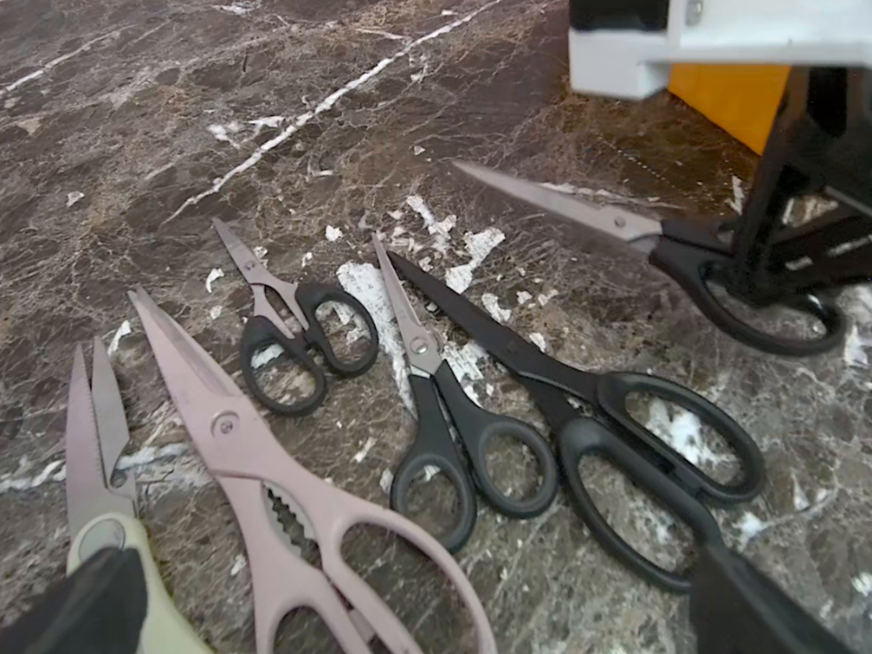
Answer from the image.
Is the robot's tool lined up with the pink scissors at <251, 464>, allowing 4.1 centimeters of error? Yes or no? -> no
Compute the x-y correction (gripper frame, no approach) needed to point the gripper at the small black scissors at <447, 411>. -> right by 1.3 centimeters, down by 7.4 centimeters
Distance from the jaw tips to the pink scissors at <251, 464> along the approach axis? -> 9.9 centimeters
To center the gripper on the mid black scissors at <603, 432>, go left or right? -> right
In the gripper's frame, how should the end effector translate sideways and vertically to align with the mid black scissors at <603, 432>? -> right by 7.3 centimeters, down by 7.3 centimeters
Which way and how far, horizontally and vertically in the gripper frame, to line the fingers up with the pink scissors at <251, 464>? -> left by 6.2 centimeters, down by 7.9 centimeters
